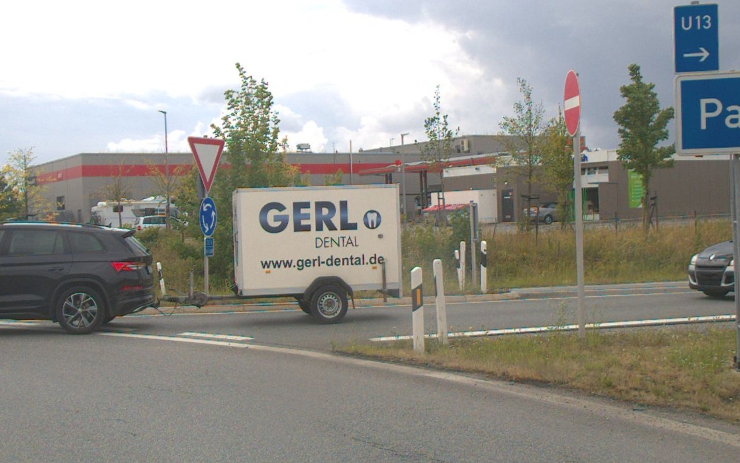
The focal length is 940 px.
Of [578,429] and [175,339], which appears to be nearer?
[578,429]

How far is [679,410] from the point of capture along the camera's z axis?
746 cm

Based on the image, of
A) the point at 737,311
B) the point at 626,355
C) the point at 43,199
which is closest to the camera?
the point at 626,355

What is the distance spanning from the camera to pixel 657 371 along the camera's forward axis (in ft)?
30.4

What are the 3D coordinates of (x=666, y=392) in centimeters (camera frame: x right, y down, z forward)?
(257, 133, 831)

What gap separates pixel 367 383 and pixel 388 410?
1395 mm

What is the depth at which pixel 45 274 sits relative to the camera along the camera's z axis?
46.0 ft

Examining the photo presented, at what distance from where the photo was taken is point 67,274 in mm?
14104

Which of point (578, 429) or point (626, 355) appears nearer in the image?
point (578, 429)

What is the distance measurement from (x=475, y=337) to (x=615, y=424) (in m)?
4.87

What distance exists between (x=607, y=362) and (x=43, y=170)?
31.7 metres

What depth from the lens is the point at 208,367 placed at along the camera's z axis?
33.6 ft

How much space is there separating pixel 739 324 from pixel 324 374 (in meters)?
6.11

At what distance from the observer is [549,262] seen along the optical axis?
30384mm

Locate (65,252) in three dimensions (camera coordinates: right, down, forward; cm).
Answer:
(-461, 31, 1409)

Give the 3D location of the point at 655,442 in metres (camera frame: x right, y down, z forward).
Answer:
(1.92, 1.35, 6.46)

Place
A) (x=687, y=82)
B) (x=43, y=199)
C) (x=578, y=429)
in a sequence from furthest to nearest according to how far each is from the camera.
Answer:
(x=43, y=199), (x=687, y=82), (x=578, y=429)

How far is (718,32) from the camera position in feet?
30.3

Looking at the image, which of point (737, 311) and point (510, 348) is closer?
point (510, 348)

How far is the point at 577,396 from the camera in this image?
8.22 metres

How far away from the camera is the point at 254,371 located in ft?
32.7

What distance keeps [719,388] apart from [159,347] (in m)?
6.80

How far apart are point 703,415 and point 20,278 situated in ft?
33.5
